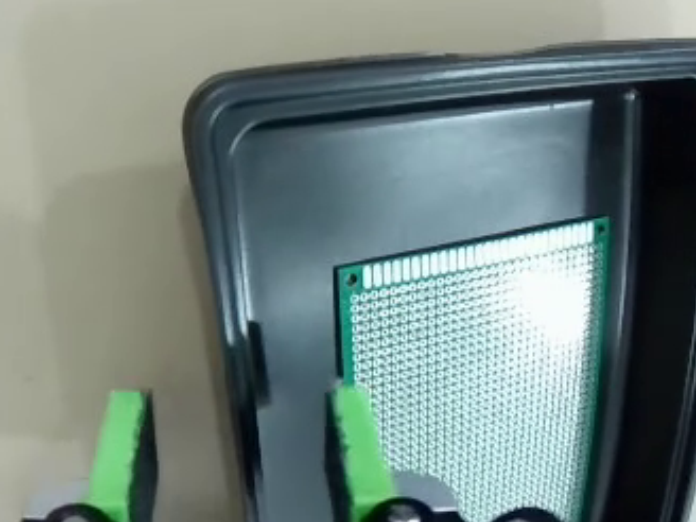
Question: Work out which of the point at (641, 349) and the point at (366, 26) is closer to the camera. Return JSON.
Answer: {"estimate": "point at (366, 26)"}

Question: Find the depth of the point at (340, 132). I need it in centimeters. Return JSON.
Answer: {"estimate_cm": 16.5}

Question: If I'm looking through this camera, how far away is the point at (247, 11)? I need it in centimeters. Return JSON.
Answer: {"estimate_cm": 15.2}

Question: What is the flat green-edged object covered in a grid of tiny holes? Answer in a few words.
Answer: A prototyping circuit board

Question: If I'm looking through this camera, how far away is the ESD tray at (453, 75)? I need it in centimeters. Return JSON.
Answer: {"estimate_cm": 14.4}

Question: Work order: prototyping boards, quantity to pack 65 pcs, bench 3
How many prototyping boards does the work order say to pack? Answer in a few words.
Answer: 65 pcs

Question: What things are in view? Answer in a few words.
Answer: Black tray, green perfboard, green-tipped gripper fingers

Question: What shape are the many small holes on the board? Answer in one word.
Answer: Round

